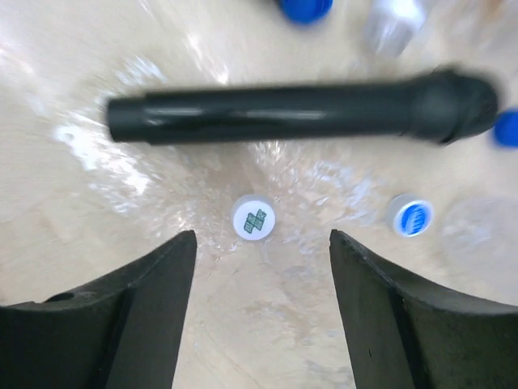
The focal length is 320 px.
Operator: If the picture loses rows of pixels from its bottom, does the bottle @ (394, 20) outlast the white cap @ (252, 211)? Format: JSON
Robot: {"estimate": "yes"}
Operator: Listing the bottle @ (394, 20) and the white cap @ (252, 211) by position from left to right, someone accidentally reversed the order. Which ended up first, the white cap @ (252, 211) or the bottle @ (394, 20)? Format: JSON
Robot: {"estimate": "the bottle"}
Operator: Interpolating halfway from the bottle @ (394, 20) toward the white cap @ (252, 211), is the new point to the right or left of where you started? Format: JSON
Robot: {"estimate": "left"}
